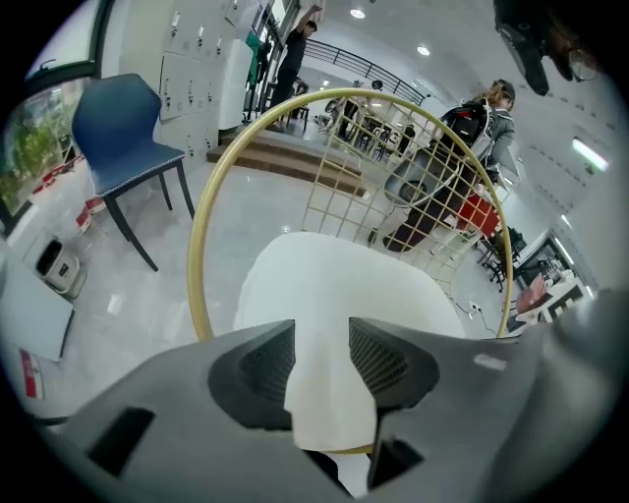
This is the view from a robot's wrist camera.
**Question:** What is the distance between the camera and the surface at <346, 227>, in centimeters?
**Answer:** 116.3cm

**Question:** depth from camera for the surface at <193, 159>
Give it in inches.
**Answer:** 38.1in

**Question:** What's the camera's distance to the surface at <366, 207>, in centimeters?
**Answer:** 152.8cm

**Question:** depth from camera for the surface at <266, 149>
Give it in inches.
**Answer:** 58.0in

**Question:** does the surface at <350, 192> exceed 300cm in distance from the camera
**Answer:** nope

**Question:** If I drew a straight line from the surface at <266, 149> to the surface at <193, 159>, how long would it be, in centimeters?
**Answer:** 80.4cm

